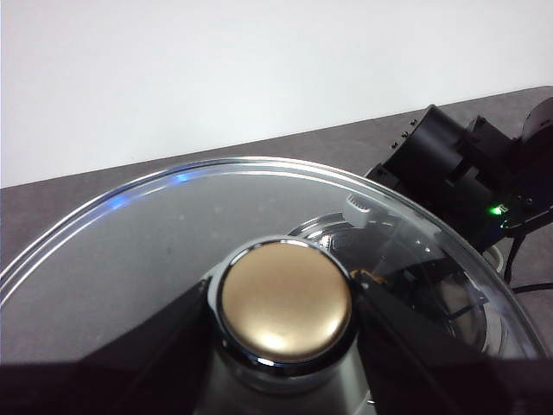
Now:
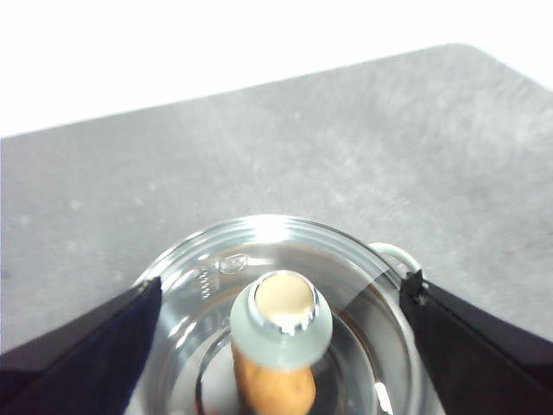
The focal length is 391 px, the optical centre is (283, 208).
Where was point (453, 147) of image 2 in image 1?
hidden
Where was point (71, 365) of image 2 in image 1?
on the gripper
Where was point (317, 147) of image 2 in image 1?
hidden
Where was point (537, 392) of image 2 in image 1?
on the gripper
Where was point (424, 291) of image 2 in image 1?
on the gripper
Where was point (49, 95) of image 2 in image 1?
[203, 135]
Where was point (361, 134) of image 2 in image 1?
hidden
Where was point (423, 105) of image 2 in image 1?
hidden
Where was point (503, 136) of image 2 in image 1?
out of view
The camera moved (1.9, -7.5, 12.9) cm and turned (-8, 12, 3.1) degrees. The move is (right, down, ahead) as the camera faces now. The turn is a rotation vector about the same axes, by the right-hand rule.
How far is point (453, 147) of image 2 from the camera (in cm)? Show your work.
Match in image 1: hidden, so can't triangulate
Estimated depth ≈ 68.9 cm
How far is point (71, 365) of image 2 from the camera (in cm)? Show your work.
Match in image 1: it moves with the camera, so can't triangulate
Estimated depth ≈ 8.2 cm
